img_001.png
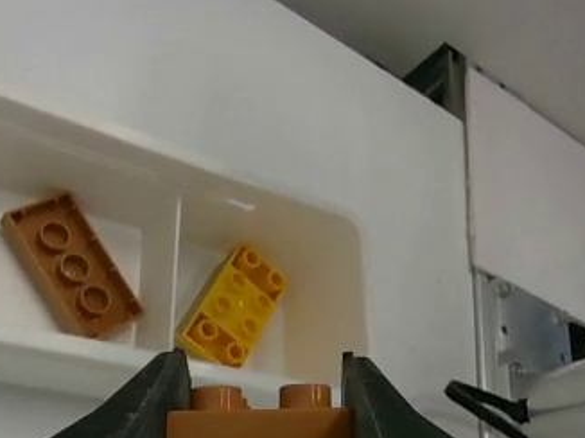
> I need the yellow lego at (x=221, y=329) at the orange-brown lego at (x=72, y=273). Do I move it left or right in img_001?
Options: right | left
left
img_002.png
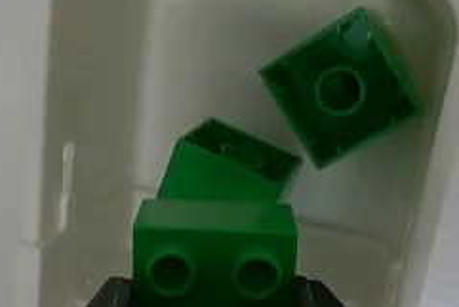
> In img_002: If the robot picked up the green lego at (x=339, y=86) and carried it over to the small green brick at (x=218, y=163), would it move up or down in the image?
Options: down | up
down
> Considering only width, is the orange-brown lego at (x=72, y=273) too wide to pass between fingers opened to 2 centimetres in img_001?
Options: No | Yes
Yes
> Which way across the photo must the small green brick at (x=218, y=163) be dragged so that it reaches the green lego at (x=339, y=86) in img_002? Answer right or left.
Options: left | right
right
